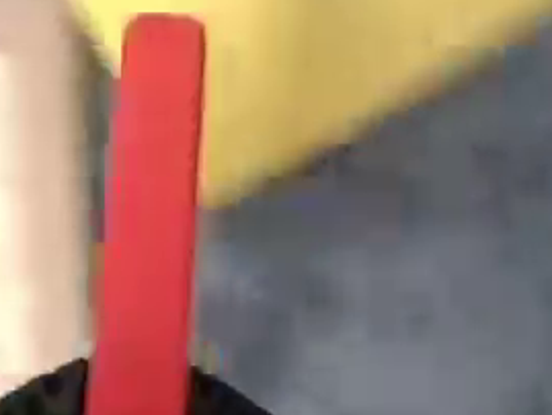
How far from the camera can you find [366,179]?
15.9cm

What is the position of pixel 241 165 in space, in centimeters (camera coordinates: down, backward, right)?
(-0.7, -14.8, -0.6)

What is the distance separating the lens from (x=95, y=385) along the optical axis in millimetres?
101

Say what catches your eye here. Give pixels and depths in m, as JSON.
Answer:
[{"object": "yellow triangle", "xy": [294, 17], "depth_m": 0.144}]

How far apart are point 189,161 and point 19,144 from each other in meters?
0.050

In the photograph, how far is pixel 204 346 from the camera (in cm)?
16.3

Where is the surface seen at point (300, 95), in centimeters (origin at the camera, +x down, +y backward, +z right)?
(-1.7, -14.6, 0.4)

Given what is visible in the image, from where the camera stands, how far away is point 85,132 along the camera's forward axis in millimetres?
151

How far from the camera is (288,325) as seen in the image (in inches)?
6.43

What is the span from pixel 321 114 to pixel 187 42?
3.9cm

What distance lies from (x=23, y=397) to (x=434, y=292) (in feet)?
0.255

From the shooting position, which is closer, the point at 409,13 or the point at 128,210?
the point at 128,210

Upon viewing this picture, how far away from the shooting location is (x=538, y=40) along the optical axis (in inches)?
6.12

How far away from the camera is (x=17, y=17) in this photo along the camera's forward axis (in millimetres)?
144

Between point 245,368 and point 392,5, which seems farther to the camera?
point 245,368

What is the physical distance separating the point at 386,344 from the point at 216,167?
45 mm

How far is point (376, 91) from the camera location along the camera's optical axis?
0.146 meters

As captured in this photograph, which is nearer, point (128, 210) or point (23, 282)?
point (128, 210)
